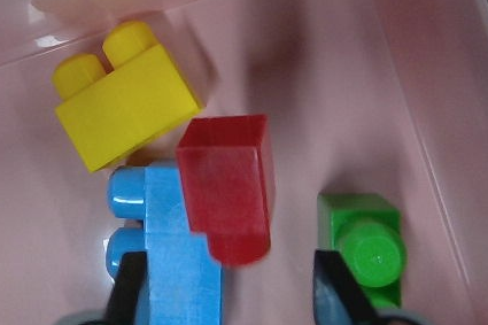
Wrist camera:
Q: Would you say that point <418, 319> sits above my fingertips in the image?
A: no
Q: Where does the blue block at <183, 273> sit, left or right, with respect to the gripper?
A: left
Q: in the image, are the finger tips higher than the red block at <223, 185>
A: no
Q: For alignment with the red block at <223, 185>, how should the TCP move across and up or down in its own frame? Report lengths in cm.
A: 0.1 cm left, 2.1 cm up
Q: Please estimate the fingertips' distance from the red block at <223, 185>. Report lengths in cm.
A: 3.4 cm
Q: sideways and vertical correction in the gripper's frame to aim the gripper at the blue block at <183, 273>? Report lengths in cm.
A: 1.6 cm left, 4.2 cm down
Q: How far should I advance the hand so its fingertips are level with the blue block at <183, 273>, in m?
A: 0.094 m
